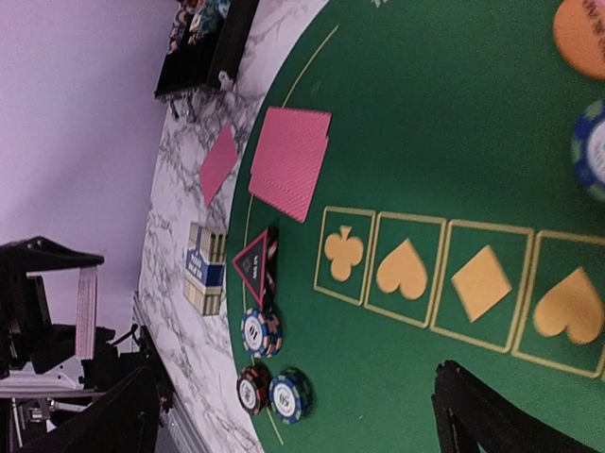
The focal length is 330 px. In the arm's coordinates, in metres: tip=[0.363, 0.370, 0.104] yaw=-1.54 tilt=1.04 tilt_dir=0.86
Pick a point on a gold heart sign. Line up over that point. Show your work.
Gold heart sign: at (402, 271)
Spot straight below the gripper: (432, 342)
Error right in the image: about -0.019 m
Error up in the image: about 0.039 m
Image right, in the arm's axes = (cos(yaw), sin(yaw)) = (cos(-1.54), sin(-1.54)) = (0.031, -1.000)
Image up, in the arm's axes = (-sin(yaw), cos(yaw)) = (1.000, 0.031)
Move = error right * image right + error up * image up = -0.019 * (0.031, -1.000) + 0.039 * (1.000, 0.031) = (0.038, 0.020) m
Target = tip + move = (0.363, 0.370) + (0.038, 0.020) = (0.401, 0.390) m
Distance to move = sqrt(0.038^2 + 0.020^2) = 0.043 m
Lined up already (within 0.02 m)? 0.043 >= 0.02, so no
